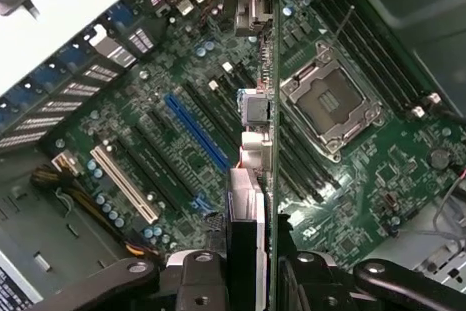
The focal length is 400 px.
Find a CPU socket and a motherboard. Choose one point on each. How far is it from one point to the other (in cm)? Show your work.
CPU socket: at (332, 104), depth ≈ 37.7 cm
Motherboard: at (152, 145), depth ≈ 36.0 cm
Difference in the image plane ≈ 17.3 cm
Depth difference = 37.7 - 36.0 = 1.7 cm
Straight-line distance = sqrt(difference in the image plane^2 + depth difference^2) = sqrt(17.3^2 + 1.7^2) = 17.4 cm
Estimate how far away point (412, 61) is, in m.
0.382
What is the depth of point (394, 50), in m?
0.378
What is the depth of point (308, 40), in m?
0.376
